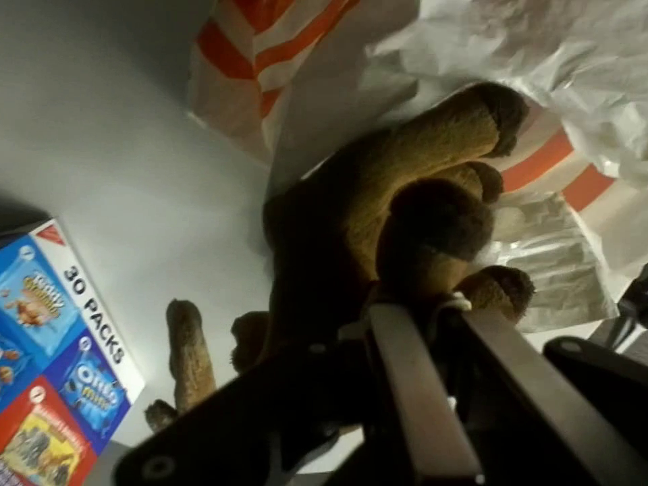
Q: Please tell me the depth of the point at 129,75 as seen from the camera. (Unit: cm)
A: 47.2
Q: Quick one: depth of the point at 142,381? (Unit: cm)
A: 63.7
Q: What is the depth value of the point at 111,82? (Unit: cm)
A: 47.9
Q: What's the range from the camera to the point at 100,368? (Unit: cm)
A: 56.8
